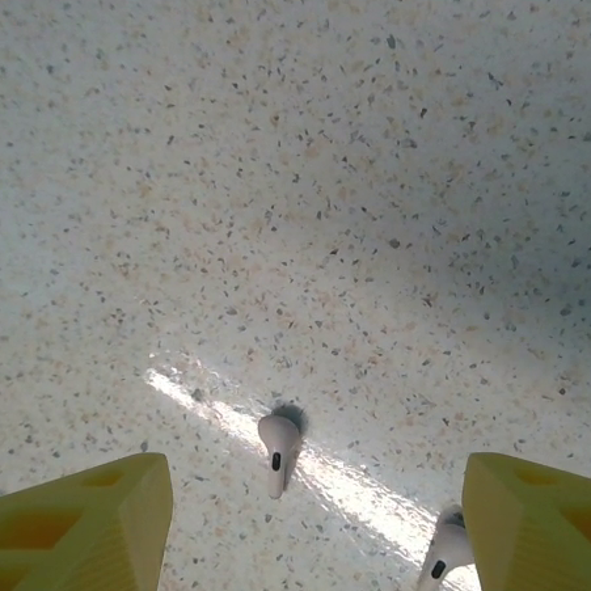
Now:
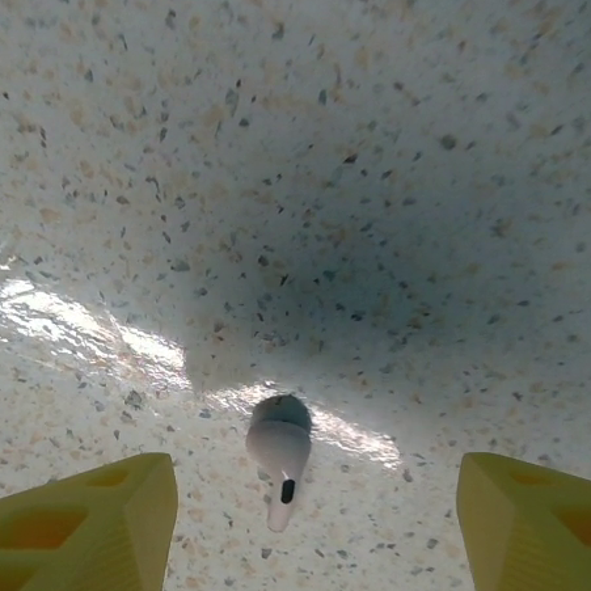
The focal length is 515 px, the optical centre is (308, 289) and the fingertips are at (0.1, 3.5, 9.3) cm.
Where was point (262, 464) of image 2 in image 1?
[264, 442]
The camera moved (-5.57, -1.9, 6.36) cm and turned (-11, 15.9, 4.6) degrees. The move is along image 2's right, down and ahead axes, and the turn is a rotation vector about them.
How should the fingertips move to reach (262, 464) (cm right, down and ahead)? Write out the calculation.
Same point in image 1: (264, 442)
Lens distortion: small
Without the rotation = (264, 442) rotated by (11, -15.9, -4.6) degrees = (126, 353)
Parallax in x = 126 - 262 = -136 px
Pixels from centre = 126 - 308 = -182 px
Depth = (focal length * move right - pixels from centre * move ahead) / parallax = (515 * (-5.57) - (-182) * 6.36) / (-136) = (-2868.55 - (-1157.52)) / (-136) = -1711.03 / (-136) = 12.6 cm
Right of the camera = (x - centre x) * depth / focal length = (262 - 308) * 12.6 / 515 = -1.1 cm
Down from the camera = (y - centre y) * depth / focal length = (464 - 289) * 12.6 / 515 = 4.3 cm
From the fingertips = (right, down, depth) - fingertips = (-1.1, 4.3, 12.6) - (0.1, 3.5, 9.3) = (-1.2, 0.8, 3.3) cm
Between the fingers? no
